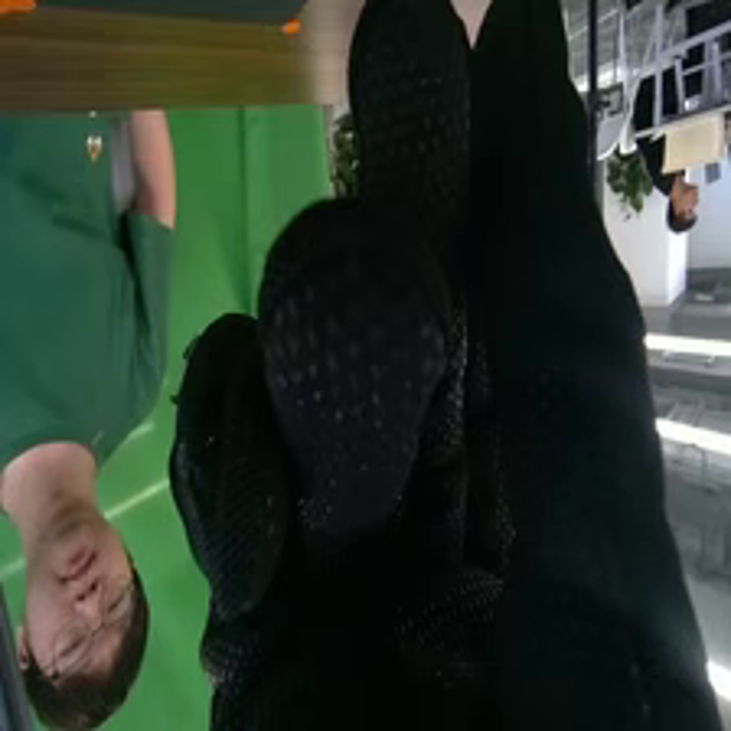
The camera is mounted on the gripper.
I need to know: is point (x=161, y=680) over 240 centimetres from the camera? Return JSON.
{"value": false}
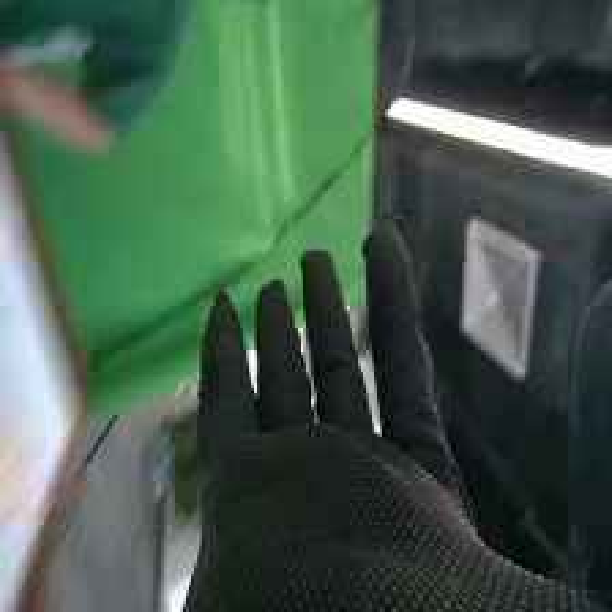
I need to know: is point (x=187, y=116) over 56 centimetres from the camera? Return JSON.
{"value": true}
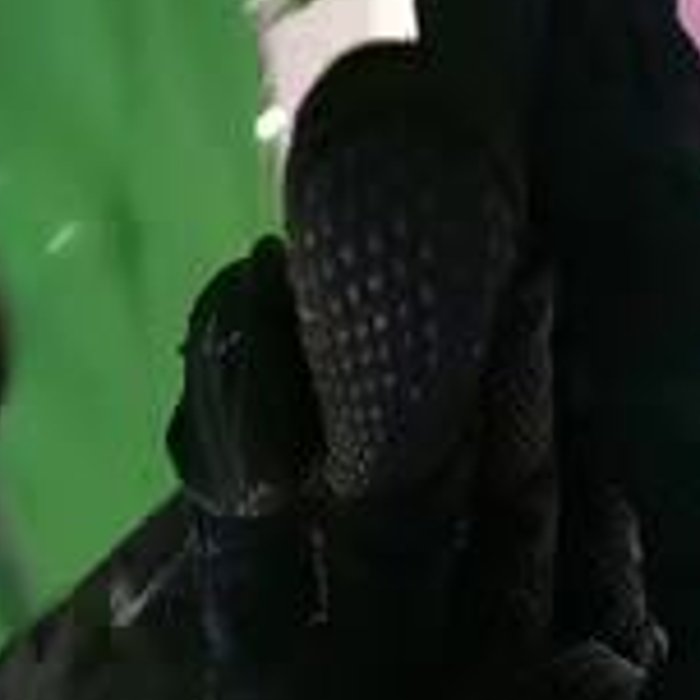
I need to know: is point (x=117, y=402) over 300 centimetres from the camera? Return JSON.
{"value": false}
